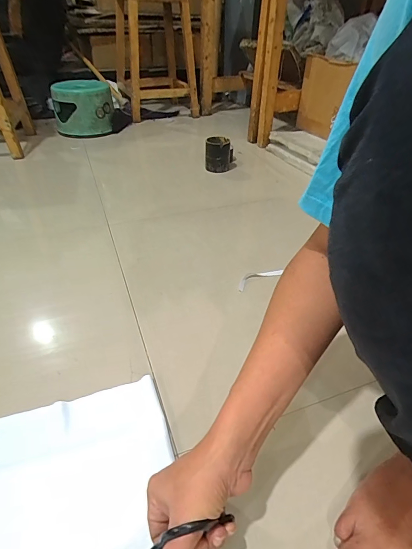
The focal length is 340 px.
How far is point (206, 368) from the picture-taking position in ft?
1.729

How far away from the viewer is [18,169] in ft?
3.727

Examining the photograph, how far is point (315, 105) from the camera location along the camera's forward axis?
4.012 ft

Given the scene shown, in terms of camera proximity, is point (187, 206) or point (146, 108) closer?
point (187, 206)

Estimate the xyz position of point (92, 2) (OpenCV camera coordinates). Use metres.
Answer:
(-0.490, -1.175, 1.465)

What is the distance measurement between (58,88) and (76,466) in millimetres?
1275

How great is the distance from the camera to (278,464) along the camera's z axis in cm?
42.1

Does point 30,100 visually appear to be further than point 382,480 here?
Yes

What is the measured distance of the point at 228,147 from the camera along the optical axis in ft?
3.697

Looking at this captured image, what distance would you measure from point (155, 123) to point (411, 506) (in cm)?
158.2

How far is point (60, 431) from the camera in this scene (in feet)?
1.460

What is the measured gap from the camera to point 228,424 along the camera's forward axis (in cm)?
32.7

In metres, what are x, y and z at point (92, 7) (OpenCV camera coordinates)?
(-0.489, -1.144, 1.457)

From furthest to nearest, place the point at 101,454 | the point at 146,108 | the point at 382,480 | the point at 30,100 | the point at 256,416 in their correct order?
the point at 146,108 → the point at 30,100 → the point at 101,454 → the point at 382,480 → the point at 256,416

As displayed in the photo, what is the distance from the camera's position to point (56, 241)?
85.7cm

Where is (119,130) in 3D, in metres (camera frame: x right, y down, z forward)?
(-0.361, -0.601, 1.416)

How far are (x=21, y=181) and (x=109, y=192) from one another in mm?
287

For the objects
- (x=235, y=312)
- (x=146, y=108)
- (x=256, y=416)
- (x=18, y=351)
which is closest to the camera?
(x=256, y=416)

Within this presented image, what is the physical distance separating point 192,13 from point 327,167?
5.532ft

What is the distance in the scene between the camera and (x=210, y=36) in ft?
4.844

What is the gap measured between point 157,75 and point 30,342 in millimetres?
1402

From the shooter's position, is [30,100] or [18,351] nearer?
[18,351]

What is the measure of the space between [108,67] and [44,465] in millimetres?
1688
